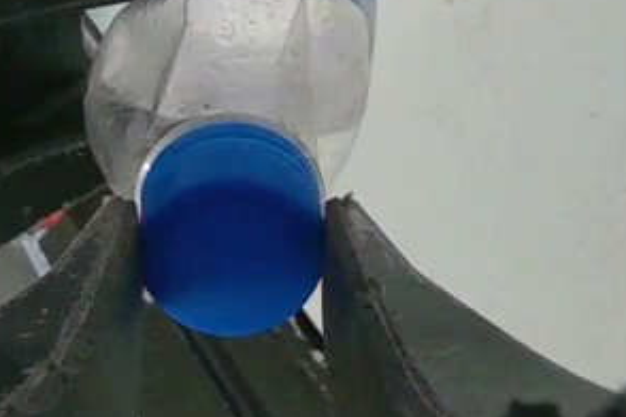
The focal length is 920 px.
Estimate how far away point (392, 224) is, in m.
0.449
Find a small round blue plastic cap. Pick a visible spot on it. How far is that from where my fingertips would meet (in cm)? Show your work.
Where the fingertips would meet: pixel (235, 216), depth ≈ 14.9 cm
Small round blue plastic cap: pixel (228, 190), depth ≈ 13.3 cm
Forward = object depth - fingertip depth = 13.3 - 14.9 = -1.6 cm
Right of the fingertips ≈ -0.1 cm
Down from the fingertips ≈ -0.6 cm
Total distance = √(forward² + right² + down²) = √((-1.6)² + (-0.1)² + (-0.6)²) = 1.7 cm
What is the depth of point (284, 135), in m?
0.142
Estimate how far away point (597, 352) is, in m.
0.386
